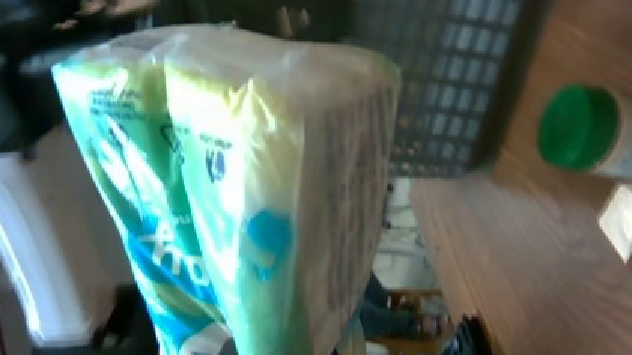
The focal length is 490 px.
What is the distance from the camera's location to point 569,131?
371 mm

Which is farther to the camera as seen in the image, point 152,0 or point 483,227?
point 483,227

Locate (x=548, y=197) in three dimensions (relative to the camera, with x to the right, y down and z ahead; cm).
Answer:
(24.3, 2.1, 52.0)

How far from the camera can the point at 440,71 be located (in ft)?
1.958

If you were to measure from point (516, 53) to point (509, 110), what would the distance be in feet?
0.230

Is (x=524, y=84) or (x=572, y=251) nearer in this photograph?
(x=572, y=251)

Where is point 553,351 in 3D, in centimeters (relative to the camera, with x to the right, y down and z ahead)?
(22.6, 16.6, 47.0)

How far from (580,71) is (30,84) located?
49.2cm

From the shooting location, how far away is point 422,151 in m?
0.636

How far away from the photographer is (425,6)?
55.9 cm

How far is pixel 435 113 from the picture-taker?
24.36 inches

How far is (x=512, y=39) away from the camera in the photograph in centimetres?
60.5

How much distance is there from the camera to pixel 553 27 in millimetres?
566

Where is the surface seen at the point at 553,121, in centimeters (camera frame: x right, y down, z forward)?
(18.6, -4.4, 39.1)

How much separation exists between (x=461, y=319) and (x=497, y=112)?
10.94 inches

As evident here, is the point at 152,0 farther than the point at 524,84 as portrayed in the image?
No

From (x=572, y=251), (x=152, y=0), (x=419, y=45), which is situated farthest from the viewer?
(x=419, y=45)

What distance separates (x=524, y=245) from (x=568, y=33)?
0.234 meters

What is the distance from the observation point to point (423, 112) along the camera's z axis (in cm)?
61.3

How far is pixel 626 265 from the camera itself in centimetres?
40.2

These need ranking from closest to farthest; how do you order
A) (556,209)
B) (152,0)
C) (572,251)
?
(152,0) < (572,251) < (556,209)

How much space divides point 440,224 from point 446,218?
19 millimetres

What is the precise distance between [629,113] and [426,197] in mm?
492
